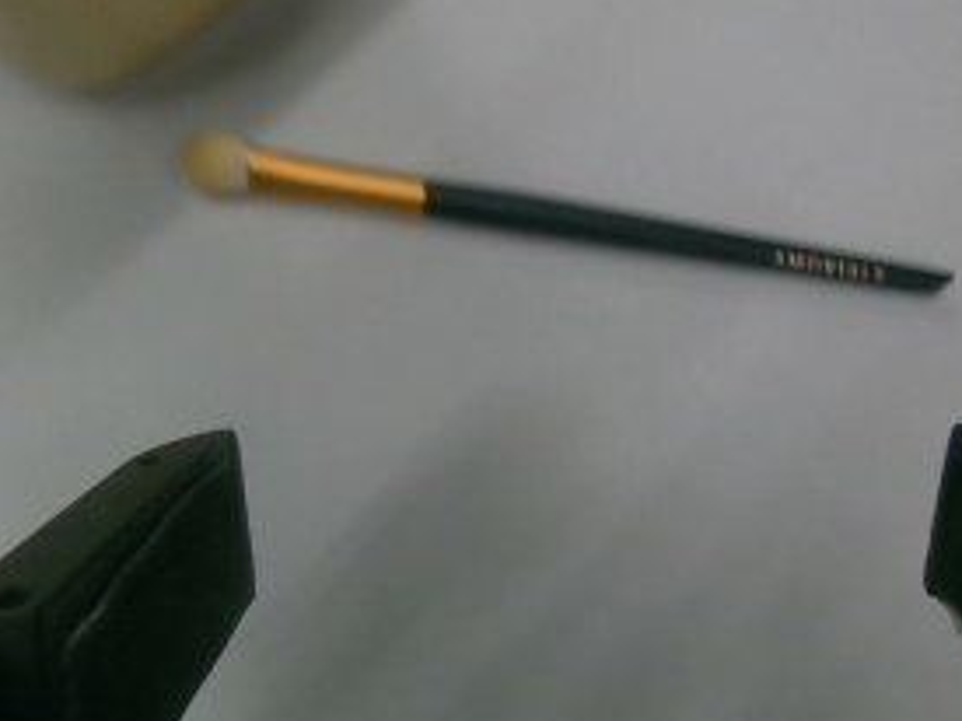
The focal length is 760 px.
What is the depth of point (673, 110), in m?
0.162
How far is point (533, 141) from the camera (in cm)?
16.0
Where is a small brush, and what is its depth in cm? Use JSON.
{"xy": [561, 218], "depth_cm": 15.5}
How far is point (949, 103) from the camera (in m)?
0.165
